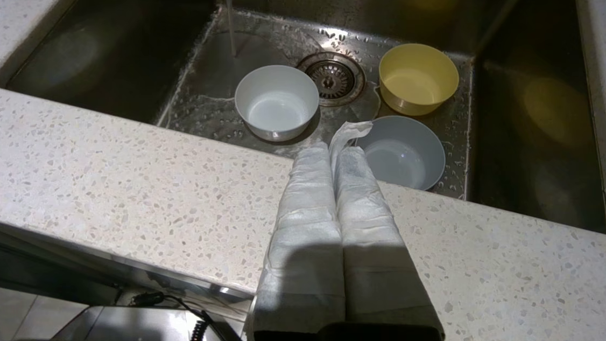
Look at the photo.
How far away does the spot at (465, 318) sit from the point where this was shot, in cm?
approx. 20.4 cm

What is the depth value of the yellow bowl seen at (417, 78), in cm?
approx. 53.5 cm

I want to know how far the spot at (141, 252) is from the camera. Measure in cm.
approx. 21.7 cm

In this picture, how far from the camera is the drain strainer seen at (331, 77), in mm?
approx. 555 mm

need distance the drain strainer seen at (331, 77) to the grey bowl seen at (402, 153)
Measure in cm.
approx. 17.6 cm

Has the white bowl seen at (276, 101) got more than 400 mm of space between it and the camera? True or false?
true

